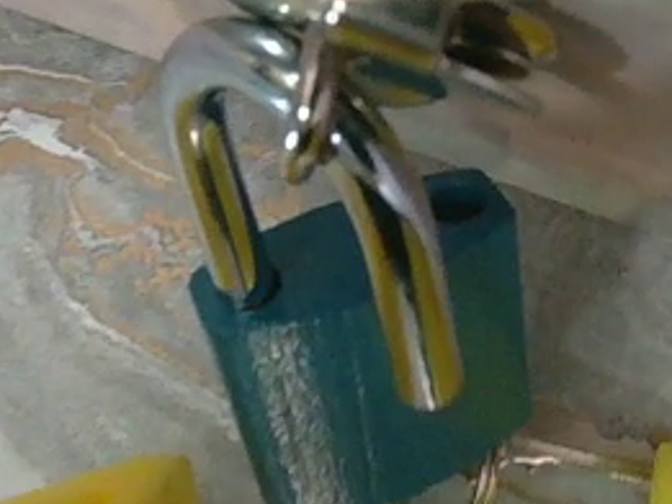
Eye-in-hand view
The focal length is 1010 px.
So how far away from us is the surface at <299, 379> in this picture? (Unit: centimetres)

8.8 cm

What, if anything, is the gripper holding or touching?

The gripper does not appear to be holding or touching anything.

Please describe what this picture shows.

The picture shows a close view of an open teal padlock with a shiny metal shackle hooked through a metal fitting, against a grey and tan marbled surface, with yellow gripper tips at the lower edges.

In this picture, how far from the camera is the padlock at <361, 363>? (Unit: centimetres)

8.7 cm

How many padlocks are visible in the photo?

There is one padlock visible.

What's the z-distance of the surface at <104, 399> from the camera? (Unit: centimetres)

10.8 cm

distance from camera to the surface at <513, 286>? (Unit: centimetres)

9.2 cm

